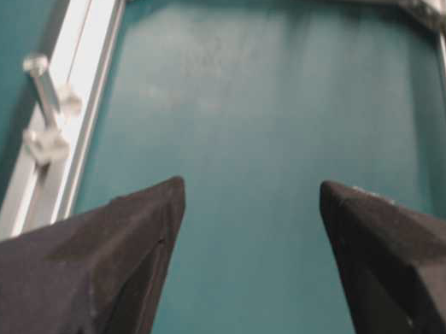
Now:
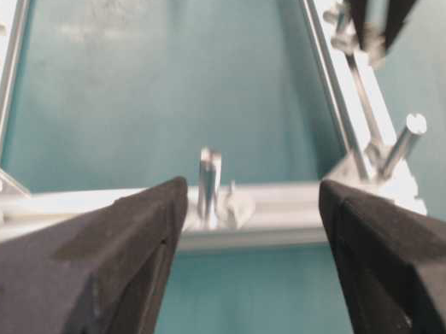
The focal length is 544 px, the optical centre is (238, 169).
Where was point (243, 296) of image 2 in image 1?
out of view
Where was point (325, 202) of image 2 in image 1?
on the gripper
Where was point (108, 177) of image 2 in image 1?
[183, 316]
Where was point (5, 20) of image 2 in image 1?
[82, 89]
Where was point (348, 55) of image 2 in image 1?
out of view
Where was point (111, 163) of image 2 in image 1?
[189, 296]
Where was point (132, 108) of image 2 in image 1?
[222, 217]
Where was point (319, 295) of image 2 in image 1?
out of view
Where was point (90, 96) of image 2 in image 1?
hidden
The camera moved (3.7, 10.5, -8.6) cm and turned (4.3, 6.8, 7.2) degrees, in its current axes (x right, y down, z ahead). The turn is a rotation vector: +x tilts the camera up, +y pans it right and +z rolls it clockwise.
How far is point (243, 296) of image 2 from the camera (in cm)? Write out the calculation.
In image 1: out of view, so can't triangulate
Estimated depth: about 33.3 cm
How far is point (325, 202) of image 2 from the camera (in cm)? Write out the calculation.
In image 1: it moves with the camera, so can't triangulate
Estimated depth: about 15.4 cm
